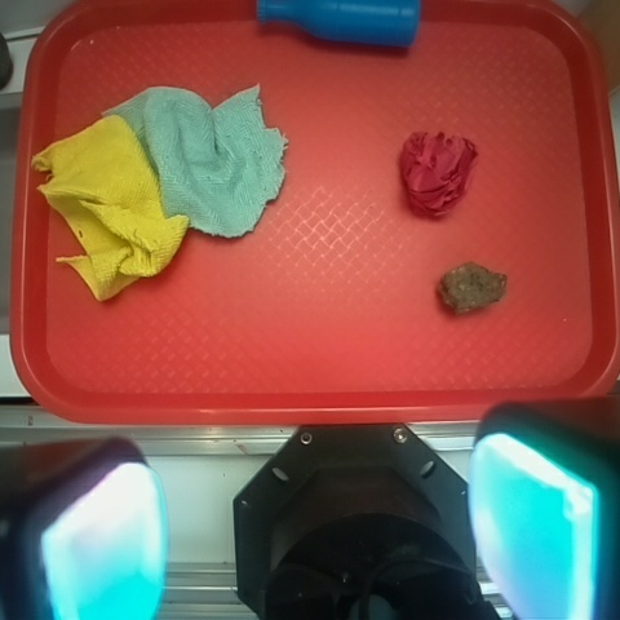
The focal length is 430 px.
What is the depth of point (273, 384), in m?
0.283
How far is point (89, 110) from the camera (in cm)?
28.9
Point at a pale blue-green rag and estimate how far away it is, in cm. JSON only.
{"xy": [209, 154], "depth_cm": 27.0}
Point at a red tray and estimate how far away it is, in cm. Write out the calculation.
Pixel: (315, 349)
Endpoints: (14, 211), (619, 211)
Apparent size = 619 − 14 = 605 px
Actual size ≈ 40.9 cm
Depth = focal length × actual size ÷ apparent size = 430 × 40.9 ÷ 605 = 29.1 cm
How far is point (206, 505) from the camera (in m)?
0.284
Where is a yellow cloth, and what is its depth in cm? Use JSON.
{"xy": [111, 203], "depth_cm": 25.3}
